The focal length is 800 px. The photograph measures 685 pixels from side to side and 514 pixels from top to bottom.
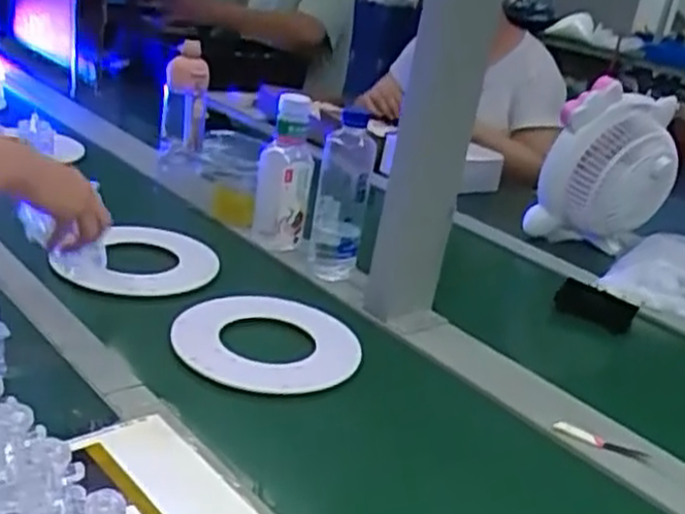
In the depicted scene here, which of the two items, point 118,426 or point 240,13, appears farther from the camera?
point 240,13

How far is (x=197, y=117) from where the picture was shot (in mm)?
1270

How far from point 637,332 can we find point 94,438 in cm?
74.0

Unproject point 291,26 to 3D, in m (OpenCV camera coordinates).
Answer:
(-0.118, -0.531, 1.841)

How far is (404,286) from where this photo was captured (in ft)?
3.285

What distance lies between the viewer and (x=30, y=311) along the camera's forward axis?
90.2 centimetres

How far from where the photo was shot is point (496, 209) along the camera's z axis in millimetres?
1609

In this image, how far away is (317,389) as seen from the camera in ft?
2.575

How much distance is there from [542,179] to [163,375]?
0.676 metres

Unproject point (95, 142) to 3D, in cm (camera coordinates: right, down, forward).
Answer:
(-50.4, -23.2, 163.6)

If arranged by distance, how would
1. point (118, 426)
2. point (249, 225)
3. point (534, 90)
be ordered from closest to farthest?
point (118, 426)
point (249, 225)
point (534, 90)

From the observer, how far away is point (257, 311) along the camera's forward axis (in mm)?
913

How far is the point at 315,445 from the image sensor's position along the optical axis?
772 mm

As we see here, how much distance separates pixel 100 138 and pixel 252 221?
702 mm

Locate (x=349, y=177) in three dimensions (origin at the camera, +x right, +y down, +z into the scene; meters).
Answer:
(0.008, -0.098, 0.978)

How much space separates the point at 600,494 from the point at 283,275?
480mm

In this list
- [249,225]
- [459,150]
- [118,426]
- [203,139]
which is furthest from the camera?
[203,139]

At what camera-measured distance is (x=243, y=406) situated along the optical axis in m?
0.773

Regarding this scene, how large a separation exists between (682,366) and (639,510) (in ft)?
1.946

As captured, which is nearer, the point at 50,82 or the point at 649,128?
the point at 649,128

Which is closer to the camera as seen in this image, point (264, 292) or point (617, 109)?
point (264, 292)

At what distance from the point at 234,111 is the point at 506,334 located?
0.960 m

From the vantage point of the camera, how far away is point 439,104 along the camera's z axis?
0.872 metres
